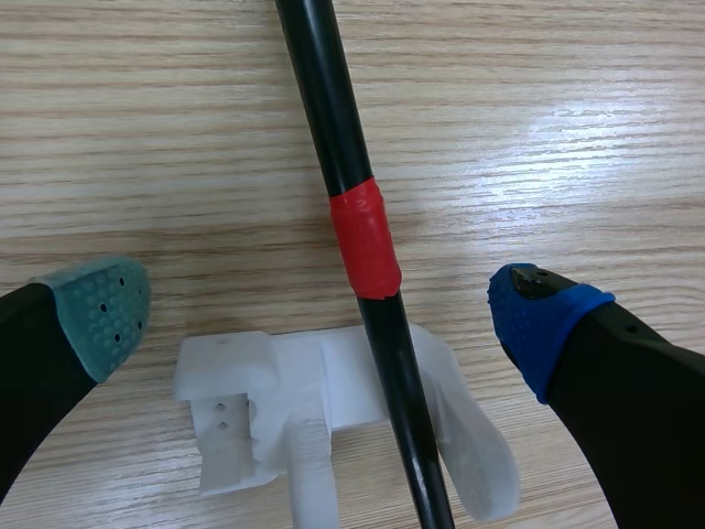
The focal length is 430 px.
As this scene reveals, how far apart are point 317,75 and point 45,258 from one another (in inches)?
3.61

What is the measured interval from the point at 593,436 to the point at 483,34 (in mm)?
107

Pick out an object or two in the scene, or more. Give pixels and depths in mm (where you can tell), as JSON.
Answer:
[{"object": "small white plastic stand", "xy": [329, 424]}, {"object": "black rod", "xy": [359, 236], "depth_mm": 105}]

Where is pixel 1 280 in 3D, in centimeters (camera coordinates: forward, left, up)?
(11.7, 9.9, -0.5)

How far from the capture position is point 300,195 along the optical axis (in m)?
0.13

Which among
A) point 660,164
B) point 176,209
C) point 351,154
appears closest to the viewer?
point 351,154

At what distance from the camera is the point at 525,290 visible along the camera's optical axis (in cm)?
9.9

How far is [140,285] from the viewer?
109 mm

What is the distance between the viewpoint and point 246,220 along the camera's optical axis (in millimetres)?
127

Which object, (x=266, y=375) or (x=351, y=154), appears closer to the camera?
(x=351, y=154)

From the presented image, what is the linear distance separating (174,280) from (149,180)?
0.03 m

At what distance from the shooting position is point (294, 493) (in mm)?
110

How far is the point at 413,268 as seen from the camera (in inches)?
5.84

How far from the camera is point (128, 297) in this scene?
0.338 feet

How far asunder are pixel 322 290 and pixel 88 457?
10.1cm

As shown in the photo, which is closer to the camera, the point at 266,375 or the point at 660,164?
the point at 266,375

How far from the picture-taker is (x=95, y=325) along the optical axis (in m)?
0.09

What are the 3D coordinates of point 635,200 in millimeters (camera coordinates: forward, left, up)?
(160, -103, 23)
